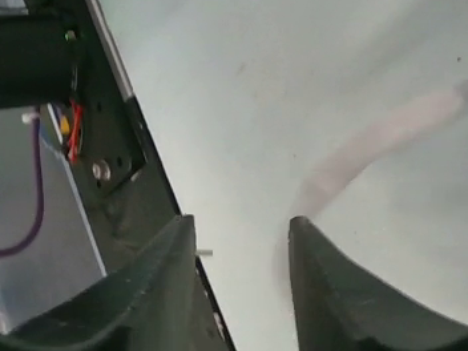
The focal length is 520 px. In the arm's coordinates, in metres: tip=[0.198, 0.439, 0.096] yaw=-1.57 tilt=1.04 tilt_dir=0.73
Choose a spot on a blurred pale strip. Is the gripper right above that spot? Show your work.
Blurred pale strip: at (384, 140)
Going straight down, the gripper lands at: (390, 183)
Error right in the image ~ -0.003 m
Error up in the image ~ 0.016 m
Image right, in the arm's axes = (cos(yaw), sin(yaw)) = (cos(-1.57), sin(-1.57)) = (0.001, -1.000)
Image up, in the arm's axes = (-sin(yaw), cos(yaw)) = (1.000, 0.001)
Move = error right * image right + error up * image up = -0.003 * (0.001, -1.000) + 0.016 * (1.000, 0.001) = (0.016, 0.003) m
New position = tip + move = (0.198, 0.439) + (0.016, 0.003) = (0.214, 0.442) m
Length of the move = sqrt(0.016**2 + 0.003**2) = 0.016 m
Lined up (within 0.02 m)? 0.016 < 0.02, so yes
